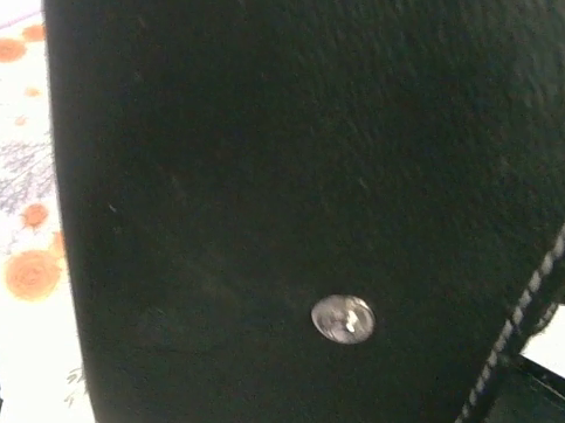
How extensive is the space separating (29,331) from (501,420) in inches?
13.97

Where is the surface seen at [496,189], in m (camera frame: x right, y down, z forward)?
(0.026, -0.003, 0.066)

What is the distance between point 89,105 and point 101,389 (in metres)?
0.06

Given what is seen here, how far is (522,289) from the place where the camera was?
0.07 metres

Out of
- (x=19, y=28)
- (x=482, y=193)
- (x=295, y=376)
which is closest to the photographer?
(x=482, y=193)

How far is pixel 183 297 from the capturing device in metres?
0.08

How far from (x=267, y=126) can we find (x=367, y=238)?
0.02m

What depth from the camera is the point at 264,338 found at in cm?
8.5

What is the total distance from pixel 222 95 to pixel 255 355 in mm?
46

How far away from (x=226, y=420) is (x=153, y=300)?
0.03m

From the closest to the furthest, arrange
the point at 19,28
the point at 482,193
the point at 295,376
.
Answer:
the point at 482,193 → the point at 295,376 → the point at 19,28

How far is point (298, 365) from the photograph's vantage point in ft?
0.28

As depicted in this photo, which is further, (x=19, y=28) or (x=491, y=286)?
(x=19, y=28)

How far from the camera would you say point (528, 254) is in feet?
0.23

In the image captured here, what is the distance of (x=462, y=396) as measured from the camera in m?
0.08

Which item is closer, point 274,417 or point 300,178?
point 300,178

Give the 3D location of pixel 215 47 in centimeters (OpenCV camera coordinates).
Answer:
(-0.8, -2.0, 6.0)

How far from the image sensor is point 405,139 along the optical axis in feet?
0.21

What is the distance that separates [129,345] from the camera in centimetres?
9.1

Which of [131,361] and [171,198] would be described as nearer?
[171,198]

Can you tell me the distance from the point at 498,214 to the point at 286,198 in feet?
0.09

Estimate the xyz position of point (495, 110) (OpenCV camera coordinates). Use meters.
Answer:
(0.024, -0.012, 0.061)

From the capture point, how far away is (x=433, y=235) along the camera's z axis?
7.0 cm
